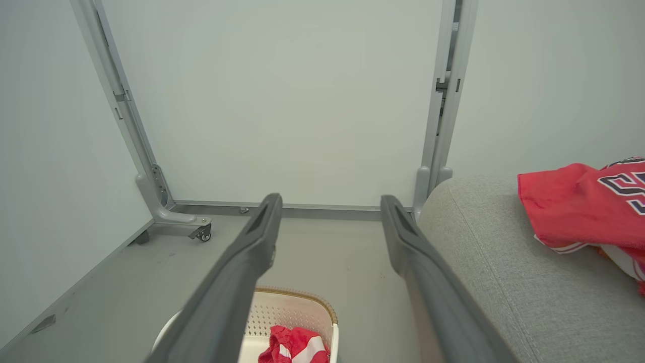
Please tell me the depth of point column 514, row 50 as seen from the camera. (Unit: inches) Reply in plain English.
The range from the camera to point column 514, row 50 is 23.1in.
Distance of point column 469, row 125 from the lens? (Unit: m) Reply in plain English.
The camera sees point column 469, row 125 at a depth of 0.683m.
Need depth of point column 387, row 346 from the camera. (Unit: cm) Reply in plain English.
The estimated depth of point column 387, row 346 from the camera is 51.2cm.
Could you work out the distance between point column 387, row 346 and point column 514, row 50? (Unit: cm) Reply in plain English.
The vector from point column 387, row 346 to point column 514, row 50 has a length of 74.9cm.
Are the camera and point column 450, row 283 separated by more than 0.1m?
Nope
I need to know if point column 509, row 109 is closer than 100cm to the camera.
Yep
